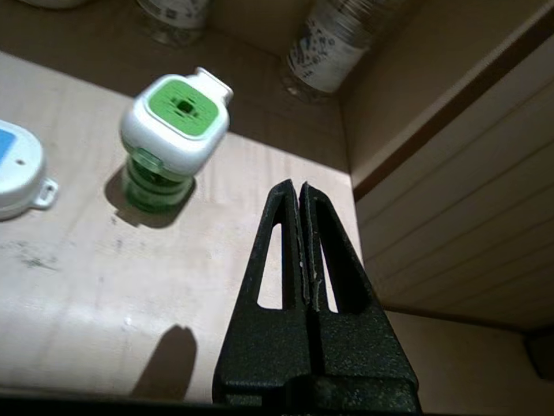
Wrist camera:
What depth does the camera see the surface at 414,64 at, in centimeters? ~33.5 cm
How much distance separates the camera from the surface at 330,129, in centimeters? ~41.3 cm
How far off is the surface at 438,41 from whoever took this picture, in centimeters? ~31.3 cm
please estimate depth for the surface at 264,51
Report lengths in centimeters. ~43.3 cm
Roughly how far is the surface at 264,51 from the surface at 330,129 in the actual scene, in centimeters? ~12.3 cm
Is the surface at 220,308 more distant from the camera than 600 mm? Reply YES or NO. NO
